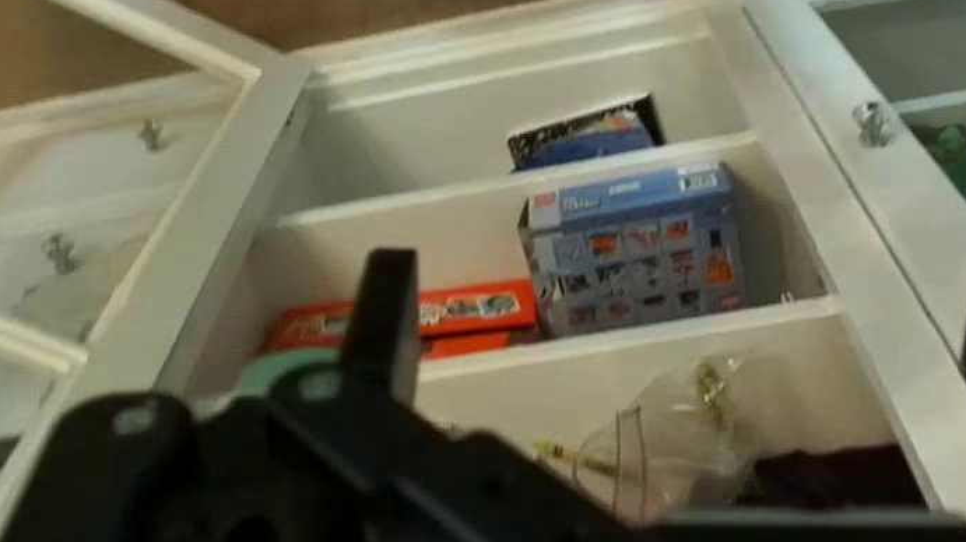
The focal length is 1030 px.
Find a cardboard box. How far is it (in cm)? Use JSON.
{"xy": [633, 253], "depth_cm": 96.3}
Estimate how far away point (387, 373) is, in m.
0.13
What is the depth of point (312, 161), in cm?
132.1
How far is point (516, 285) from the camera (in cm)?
104.1
